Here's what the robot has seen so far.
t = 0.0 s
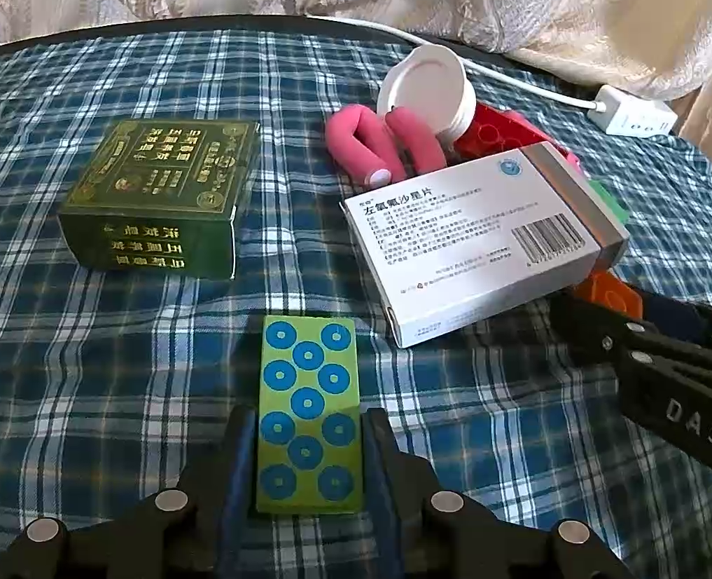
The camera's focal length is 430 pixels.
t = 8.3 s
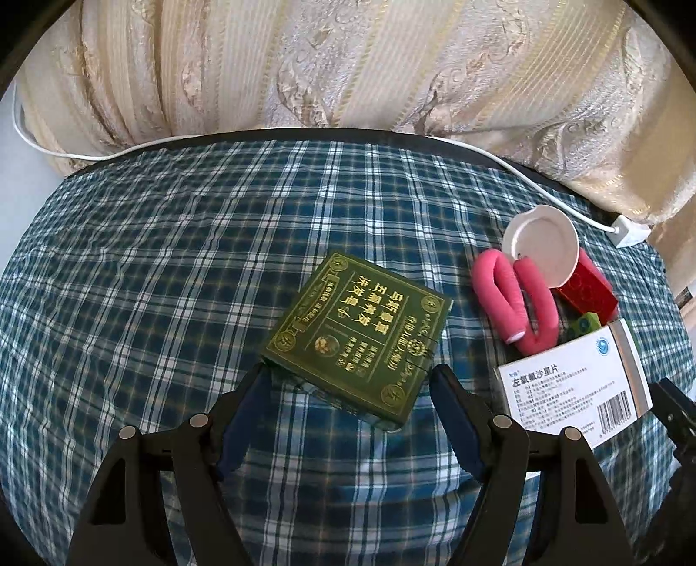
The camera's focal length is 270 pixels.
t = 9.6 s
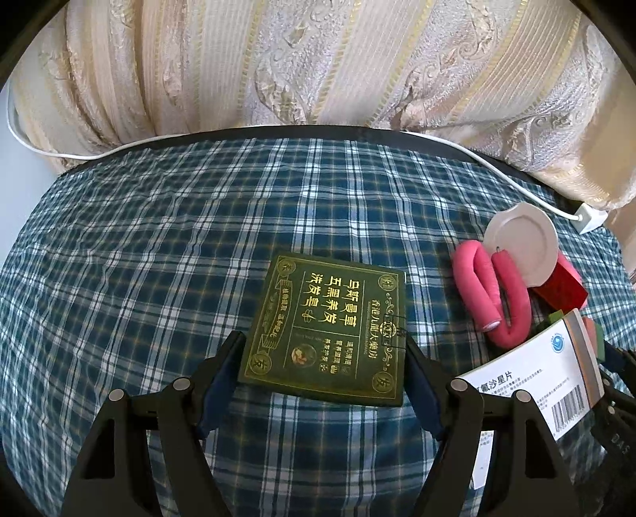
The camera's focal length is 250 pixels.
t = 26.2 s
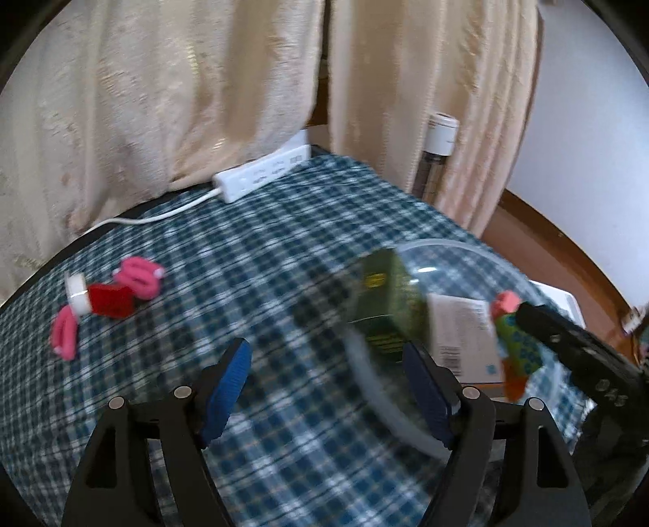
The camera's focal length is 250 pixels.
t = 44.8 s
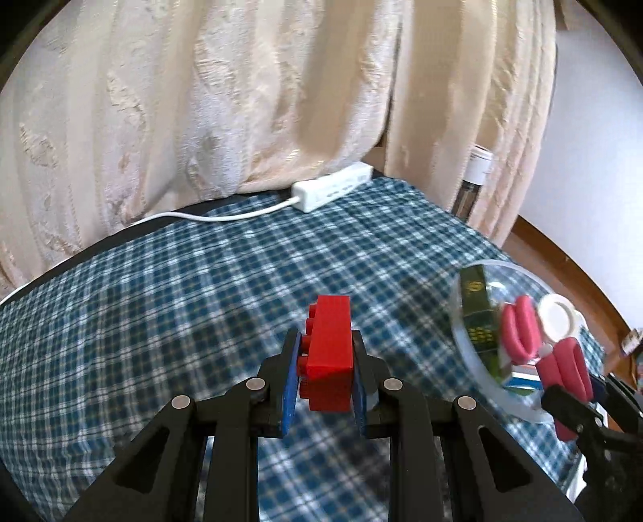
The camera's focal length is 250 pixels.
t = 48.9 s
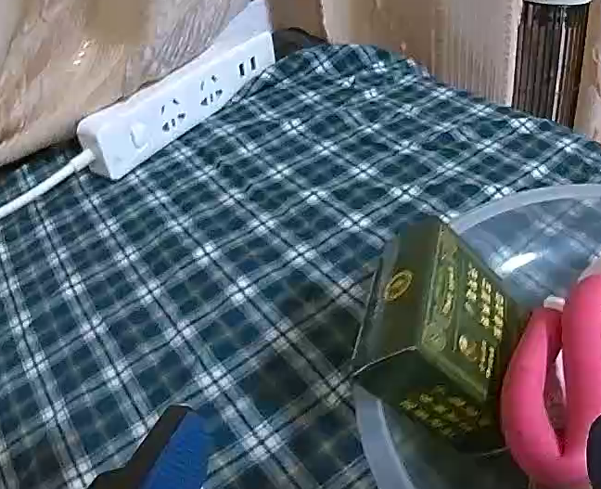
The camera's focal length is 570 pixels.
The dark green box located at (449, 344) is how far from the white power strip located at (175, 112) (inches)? My estimate is 12.4 inches.
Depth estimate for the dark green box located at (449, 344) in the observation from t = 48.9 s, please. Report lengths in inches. I'd estimate 6.9 inches.
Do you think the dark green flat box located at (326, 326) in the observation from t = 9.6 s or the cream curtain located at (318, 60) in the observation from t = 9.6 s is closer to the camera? The dark green flat box is in front.
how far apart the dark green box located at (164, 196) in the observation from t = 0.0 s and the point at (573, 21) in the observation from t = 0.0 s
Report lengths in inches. 18.7 inches or so.
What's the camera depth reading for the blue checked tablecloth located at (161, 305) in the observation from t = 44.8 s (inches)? Looks like 9.4 inches.
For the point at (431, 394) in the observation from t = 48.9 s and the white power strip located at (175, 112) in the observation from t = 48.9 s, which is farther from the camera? The farther one is the white power strip located at (175, 112) in the observation from t = 48.9 s.
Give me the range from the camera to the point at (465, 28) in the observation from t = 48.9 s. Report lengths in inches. Approximately 20.9 inches.
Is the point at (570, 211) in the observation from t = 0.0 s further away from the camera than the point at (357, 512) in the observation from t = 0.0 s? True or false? True
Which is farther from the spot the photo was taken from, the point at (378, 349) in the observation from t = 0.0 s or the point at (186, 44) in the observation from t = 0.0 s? Looks like the point at (186, 44) in the observation from t = 0.0 s.
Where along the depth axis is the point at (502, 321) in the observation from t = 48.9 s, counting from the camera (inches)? 8.1 inches or so.
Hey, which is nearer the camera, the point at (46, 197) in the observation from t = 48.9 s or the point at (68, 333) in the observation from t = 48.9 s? The point at (68, 333) in the observation from t = 48.9 s, by the look of it.
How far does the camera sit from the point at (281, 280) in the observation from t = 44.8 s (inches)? 11.0 inches or so.
